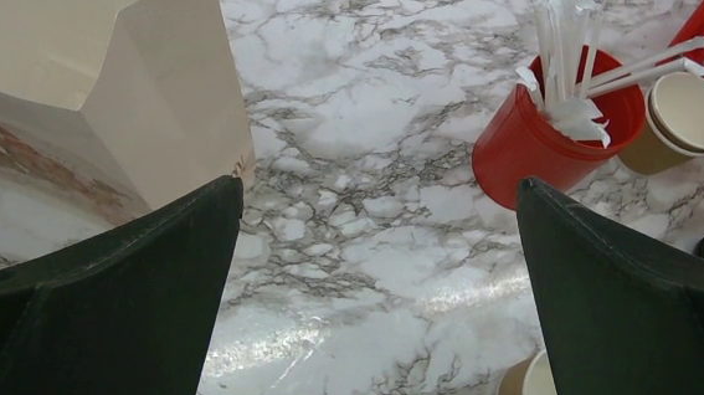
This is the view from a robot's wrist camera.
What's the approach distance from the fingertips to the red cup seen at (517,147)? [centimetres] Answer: 17.7
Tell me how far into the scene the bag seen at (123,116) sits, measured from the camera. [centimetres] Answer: 24.2
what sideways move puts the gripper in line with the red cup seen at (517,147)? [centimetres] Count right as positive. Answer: 11.1
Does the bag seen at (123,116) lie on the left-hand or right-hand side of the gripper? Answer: left
